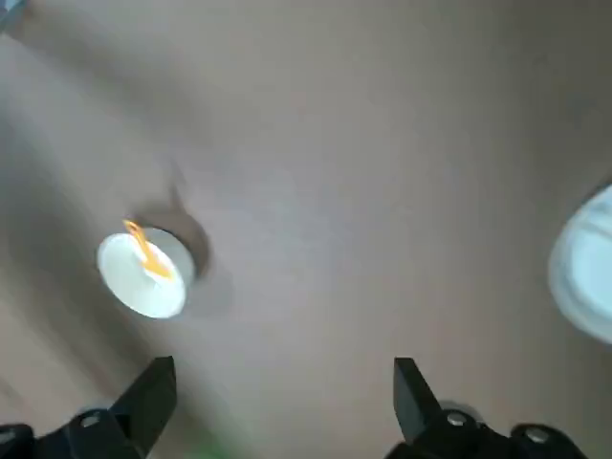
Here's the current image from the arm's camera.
Is the gap between the camera and the surface at (147, 44) smaller than 20 cm? Yes or no? no
Distance of the surface at (344, 260) from the lens? Round it. approx. 40 cm
Does the surface at (426, 428) lie beyond 20 cm of the camera? Yes or no? no
At what distance from the camera does the surface at (58, 390) appear? Round it. approx. 73 cm
How much extra distance from the camera does the surface at (126, 199) have compared with the surface at (242, 181)? Round it. approx. 6 cm
Camera-to-surface at (352, 377) range? Round it. approx. 48 cm
